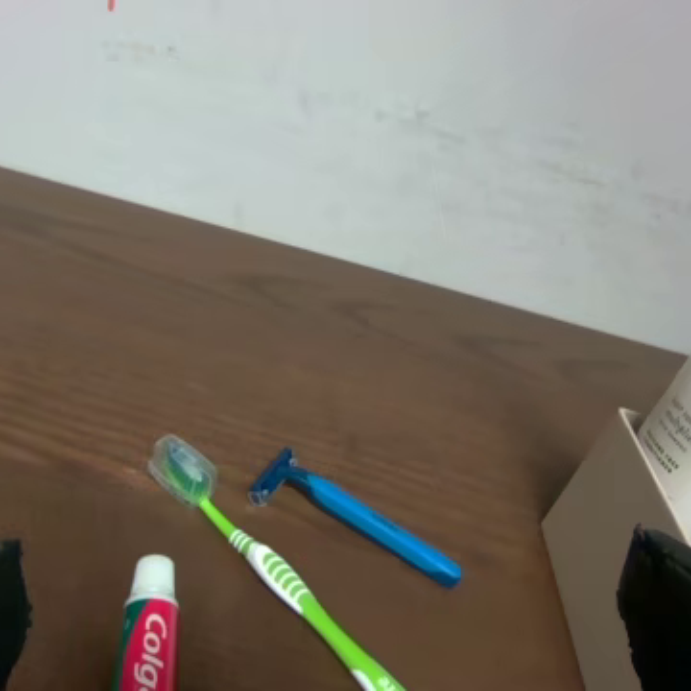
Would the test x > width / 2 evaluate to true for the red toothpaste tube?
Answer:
no
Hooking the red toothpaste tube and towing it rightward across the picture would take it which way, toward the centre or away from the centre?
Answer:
toward the centre
